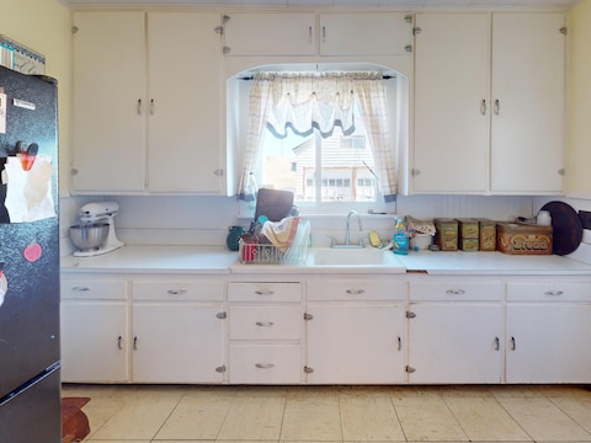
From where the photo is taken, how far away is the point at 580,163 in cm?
229

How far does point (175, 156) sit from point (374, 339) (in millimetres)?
1763

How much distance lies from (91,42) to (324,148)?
5.66ft

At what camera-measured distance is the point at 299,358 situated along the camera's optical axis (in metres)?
2.22

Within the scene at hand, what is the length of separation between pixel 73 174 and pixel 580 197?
336 cm

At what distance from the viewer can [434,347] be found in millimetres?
2167

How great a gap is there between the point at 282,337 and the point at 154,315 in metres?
0.78

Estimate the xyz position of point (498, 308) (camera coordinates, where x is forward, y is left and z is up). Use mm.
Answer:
(2139, -1217, -521)

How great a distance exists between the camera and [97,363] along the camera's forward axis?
2303mm

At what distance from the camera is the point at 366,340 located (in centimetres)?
219

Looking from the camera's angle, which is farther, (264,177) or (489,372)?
(264,177)

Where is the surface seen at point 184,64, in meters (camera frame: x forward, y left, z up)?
(2.51, 0.74, 1.05)

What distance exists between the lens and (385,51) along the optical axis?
2.44 m

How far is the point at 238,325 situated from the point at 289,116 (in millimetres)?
1548

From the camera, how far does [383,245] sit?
8.94ft

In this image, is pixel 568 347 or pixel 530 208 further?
pixel 530 208

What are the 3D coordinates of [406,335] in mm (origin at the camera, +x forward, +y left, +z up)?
(2173, -672, -684)

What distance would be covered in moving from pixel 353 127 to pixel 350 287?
125 cm

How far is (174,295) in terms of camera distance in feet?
7.39

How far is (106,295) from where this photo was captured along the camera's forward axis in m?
2.28
